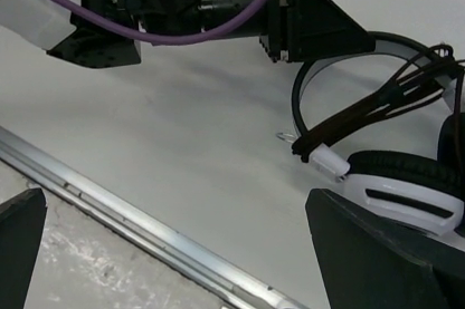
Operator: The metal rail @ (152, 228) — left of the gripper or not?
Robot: yes
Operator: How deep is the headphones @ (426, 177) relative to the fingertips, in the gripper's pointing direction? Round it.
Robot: about 11 cm
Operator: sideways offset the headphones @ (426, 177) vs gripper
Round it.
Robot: right 19 cm
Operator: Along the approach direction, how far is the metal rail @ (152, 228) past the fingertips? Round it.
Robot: about 15 cm
